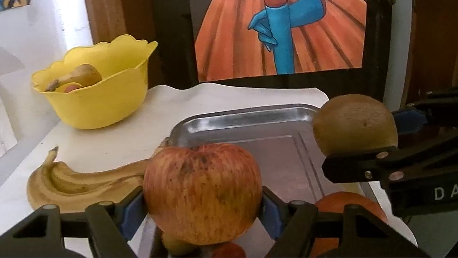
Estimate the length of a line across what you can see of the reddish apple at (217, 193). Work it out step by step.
Actual size: about 5.9 cm
Edges: (145, 199), (262, 190)
Apparent size = sqrt((262 - 145)^2 + (199 - 190)^2) = 117 px
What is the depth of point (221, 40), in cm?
71.3
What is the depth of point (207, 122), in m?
0.353
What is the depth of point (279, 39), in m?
0.719
